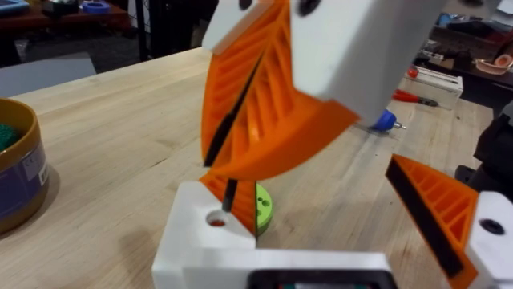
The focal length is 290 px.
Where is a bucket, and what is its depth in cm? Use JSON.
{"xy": [16, 173], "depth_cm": 27.2}
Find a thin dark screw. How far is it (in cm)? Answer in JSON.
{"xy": [230, 195], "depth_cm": 11.0}
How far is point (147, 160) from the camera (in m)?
0.42
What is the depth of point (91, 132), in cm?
45.3
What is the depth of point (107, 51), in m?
2.55
